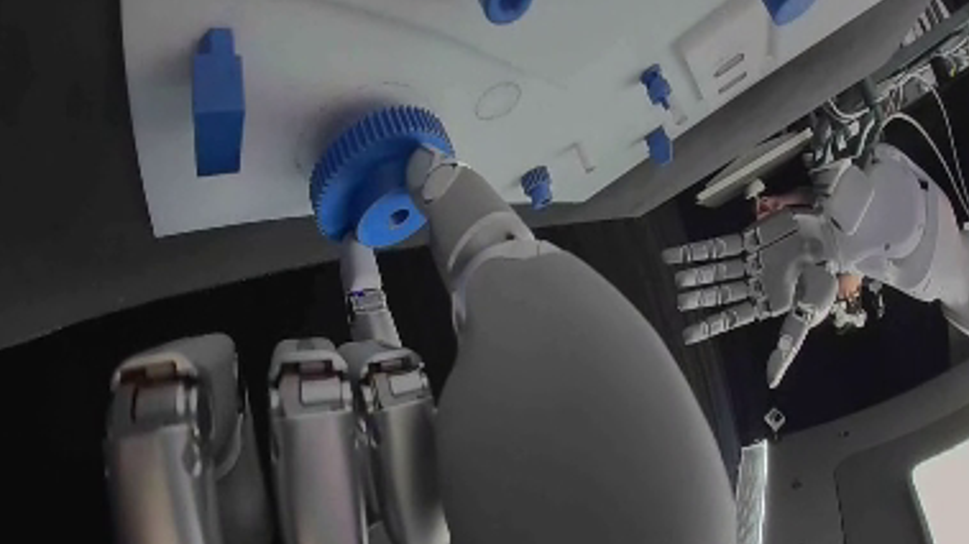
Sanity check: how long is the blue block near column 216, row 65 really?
31 mm
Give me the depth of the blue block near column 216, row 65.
64 mm
